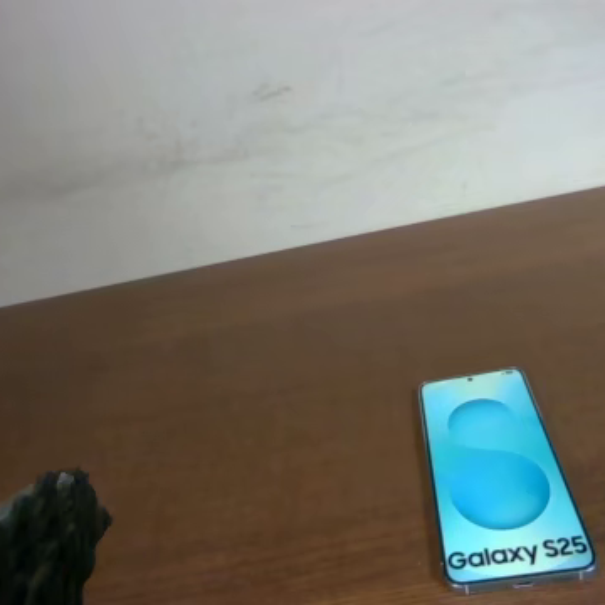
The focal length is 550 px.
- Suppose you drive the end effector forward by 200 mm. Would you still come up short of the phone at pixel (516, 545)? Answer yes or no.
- No.
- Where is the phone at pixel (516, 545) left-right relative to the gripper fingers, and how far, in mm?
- 75 mm right.
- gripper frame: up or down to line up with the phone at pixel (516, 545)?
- Down.
